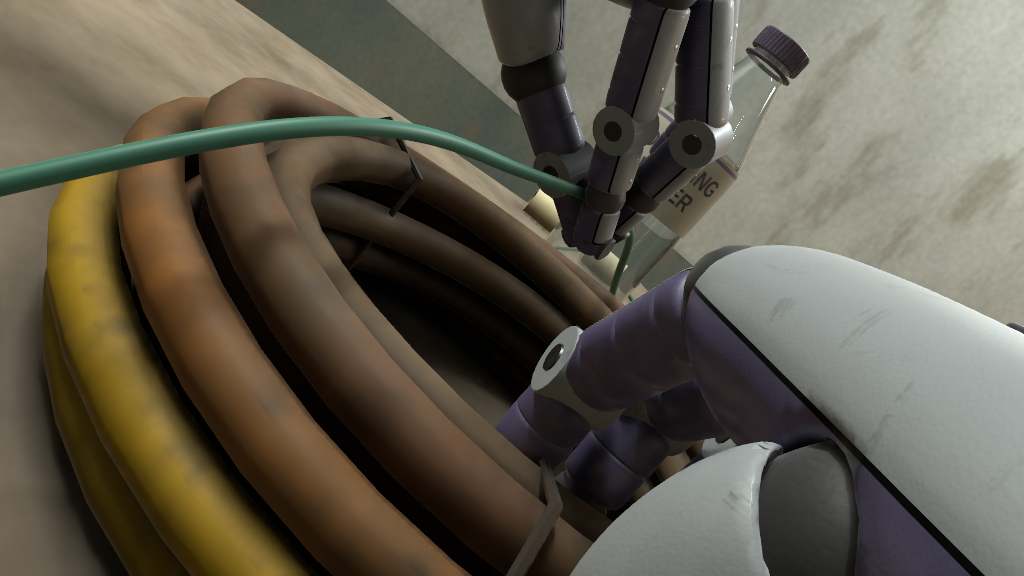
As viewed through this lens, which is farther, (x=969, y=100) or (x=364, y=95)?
(x=969, y=100)

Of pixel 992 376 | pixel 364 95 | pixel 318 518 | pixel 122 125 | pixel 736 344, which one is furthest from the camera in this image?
pixel 364 95

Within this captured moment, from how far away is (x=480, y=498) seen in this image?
151 mm

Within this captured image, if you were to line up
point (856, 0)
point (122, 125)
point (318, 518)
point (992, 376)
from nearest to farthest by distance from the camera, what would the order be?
point (992, 376)
point (318, 518)
point (122, 125)
point (856, 0)

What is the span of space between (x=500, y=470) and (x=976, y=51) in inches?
97.90

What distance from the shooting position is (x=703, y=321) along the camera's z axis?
0.117 m

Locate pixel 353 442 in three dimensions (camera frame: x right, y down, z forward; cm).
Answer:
(-3.3, 3.2, 16.8)

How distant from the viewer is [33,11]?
35.8 centimetres

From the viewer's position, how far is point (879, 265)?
2.352m

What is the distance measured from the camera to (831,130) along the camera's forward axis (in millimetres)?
2262

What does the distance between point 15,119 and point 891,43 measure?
2.348 metres

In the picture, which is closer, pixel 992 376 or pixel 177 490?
pixel 992 376

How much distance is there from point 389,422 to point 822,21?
234.1cm

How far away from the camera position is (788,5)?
218.5cm

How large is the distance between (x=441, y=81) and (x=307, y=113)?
2078mm

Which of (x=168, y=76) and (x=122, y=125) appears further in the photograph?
(x=168, y=76)

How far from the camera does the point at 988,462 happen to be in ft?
0.209

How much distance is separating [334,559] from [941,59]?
2475 mm

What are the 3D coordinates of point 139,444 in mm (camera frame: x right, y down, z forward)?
(-70, 29, 151)

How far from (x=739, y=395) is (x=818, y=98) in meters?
2.358

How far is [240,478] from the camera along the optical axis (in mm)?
167

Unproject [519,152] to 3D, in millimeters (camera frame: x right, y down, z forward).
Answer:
(22, -393, 2329)

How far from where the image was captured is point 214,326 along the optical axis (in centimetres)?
15.6
